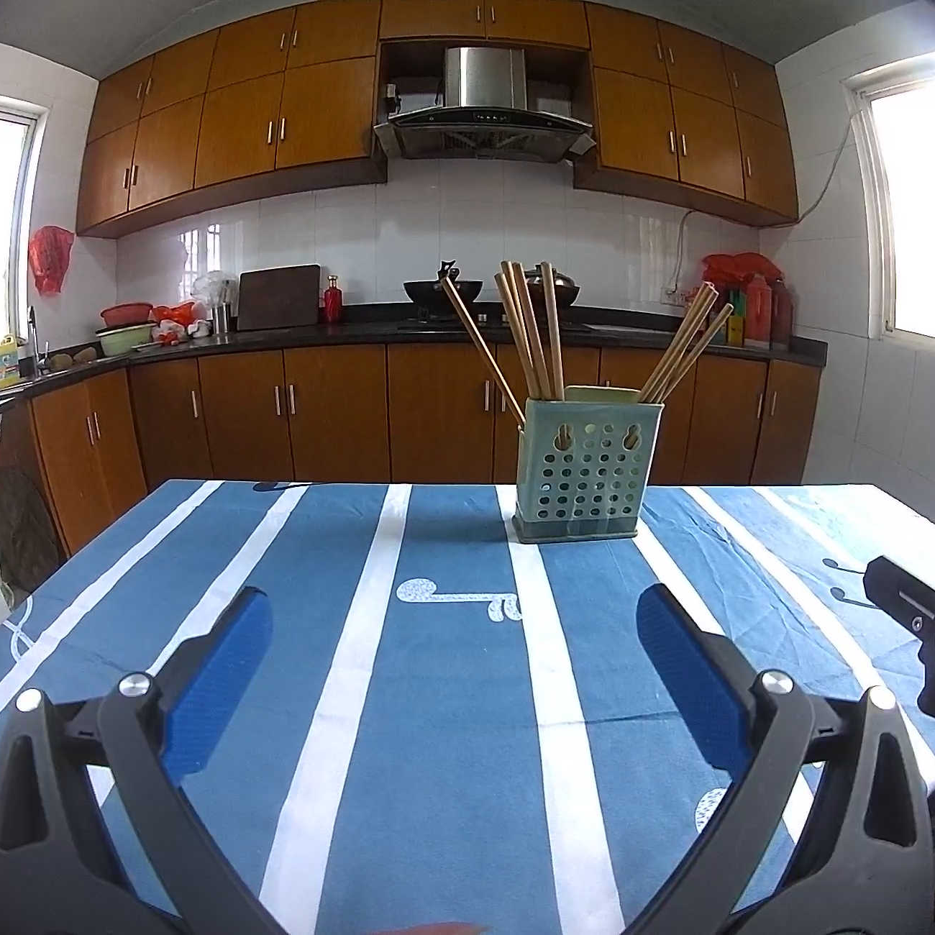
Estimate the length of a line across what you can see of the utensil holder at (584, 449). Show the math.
True span ~ 15.3 cm
Opposite edges: (581, 539), (594, 387)
Apparent span = sqrt((594 - 581)**2 + (539 - 387)**2) = 153 px
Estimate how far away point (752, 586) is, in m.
0.331
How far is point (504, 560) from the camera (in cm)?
39.1
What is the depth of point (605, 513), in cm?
41.7
